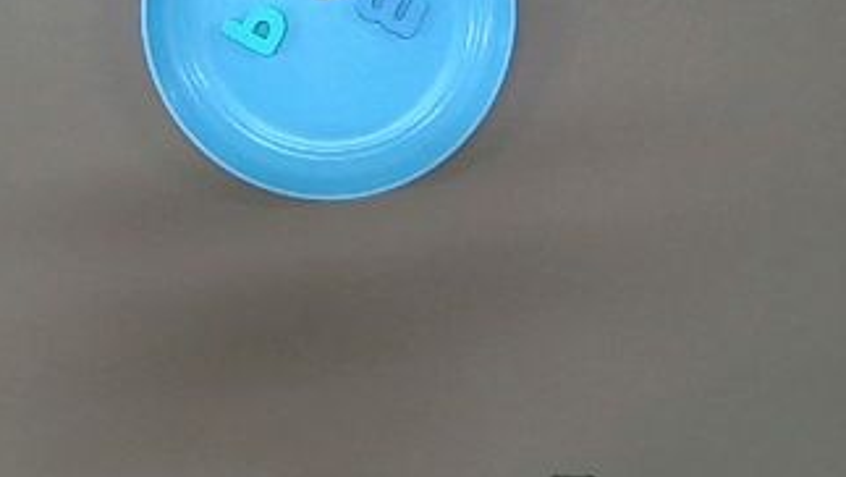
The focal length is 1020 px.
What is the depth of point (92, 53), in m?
0.564
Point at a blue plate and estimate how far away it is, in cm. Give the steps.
Position in the image: (328, 134)
Edge pixels: (142, 14), (517, 14)
Apparent size = 517 - 142 = 375 px
Physical size ≈ 19.8 cm
Depth = focal length · physical size / apparent size = 1020 · 19.8 / 375 = 53.9 cm
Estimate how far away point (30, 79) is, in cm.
56.6
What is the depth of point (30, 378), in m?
0.596
